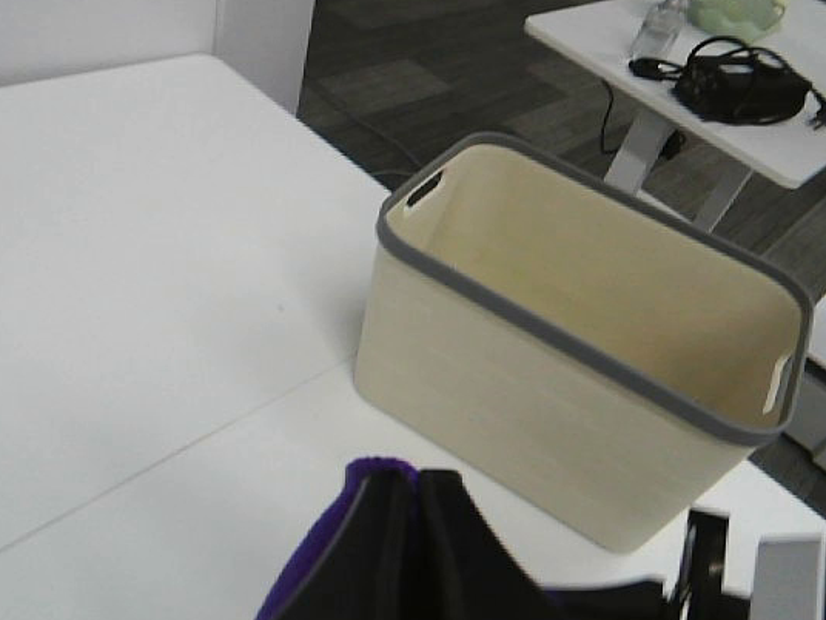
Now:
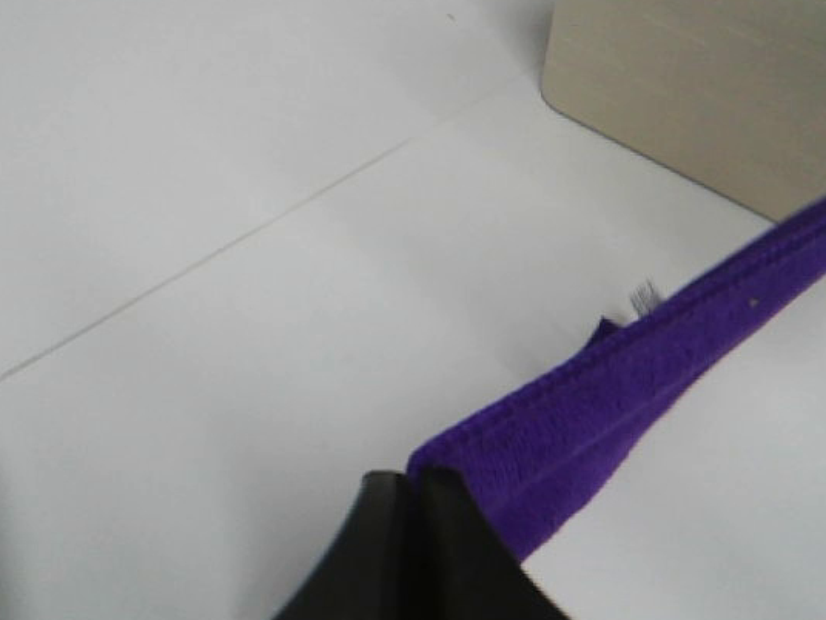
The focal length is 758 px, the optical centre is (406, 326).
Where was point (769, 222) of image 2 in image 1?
[542, 511]
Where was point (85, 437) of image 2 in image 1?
out of view
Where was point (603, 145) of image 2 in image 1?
[405, 434]
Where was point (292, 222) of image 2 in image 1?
[105, 516]
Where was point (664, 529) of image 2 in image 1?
out of view
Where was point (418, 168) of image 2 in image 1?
[236, 456]
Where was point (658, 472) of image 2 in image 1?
out of view
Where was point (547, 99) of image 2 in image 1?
[357, 393]
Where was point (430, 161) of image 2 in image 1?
[248, 449]
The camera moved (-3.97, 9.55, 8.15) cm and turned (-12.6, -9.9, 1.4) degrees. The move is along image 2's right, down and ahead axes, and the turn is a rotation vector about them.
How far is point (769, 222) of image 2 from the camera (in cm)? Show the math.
Same point in image 1: (542, 511)
Lens distortion: small
With the camera's turn undone = (542, 511) rotated by (12.6, 9.9, -1.4) degrees = (680, 340)
Shift in y = 340 - 222 = 118 px
Pixels from centre = 340 - 326 = 14 px
Depth = (focal length · move down - pixels from centre · move ahead) / shift = (758 · 9.55 - 14 · 8.15) / 118 = (7238.9 - 114.1) / 118 = 7124.8 / 118 = 60.4 cm
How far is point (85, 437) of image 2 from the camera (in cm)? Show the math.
Same point in image 1: out of view, so can't triangulate
Estimated depth ≈ 48.3 cm
